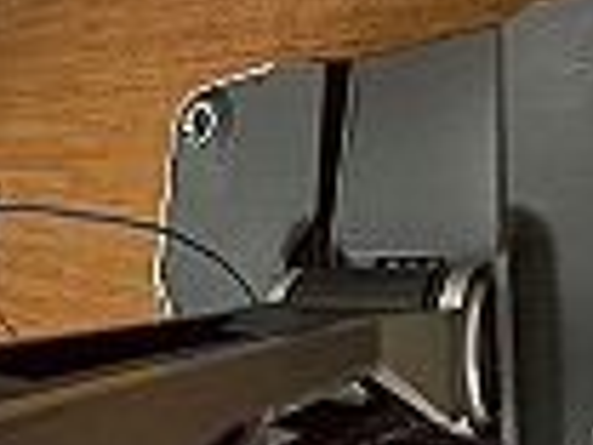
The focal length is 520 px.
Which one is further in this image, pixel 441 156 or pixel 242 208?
pixel 242 208

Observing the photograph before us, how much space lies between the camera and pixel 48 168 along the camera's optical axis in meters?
1.107

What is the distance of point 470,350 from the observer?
338mm

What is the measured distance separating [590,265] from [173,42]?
2.768 ft

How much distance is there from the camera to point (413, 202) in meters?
0.504

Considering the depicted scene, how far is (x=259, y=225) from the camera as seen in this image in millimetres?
571

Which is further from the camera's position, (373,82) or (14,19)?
(14,19)

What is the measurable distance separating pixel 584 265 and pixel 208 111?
448 mm

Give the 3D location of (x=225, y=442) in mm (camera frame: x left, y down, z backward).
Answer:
(25, 80, -193)

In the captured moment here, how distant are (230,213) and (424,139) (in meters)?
0.234

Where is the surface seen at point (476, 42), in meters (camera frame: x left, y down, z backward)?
(-0.185, -0.185, -0.509)

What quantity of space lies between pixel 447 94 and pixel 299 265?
0.232 meters

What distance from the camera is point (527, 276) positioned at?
39.1 centimetres

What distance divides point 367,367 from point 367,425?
46 mm

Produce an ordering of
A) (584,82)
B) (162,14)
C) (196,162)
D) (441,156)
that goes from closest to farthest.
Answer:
(584,82) → (441,156) → (196,162) → (162,14)

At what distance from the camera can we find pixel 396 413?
0.308 m

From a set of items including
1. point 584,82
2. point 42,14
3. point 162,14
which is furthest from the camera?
point 42,14

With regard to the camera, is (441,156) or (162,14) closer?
(441,156)

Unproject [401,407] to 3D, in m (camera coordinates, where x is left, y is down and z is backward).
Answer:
(-0.065, 0.113, -0.310)

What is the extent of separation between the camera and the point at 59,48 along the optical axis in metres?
1.106

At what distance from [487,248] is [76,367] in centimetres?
34.2

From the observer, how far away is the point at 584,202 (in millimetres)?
382

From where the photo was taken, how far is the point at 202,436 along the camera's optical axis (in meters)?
0.176
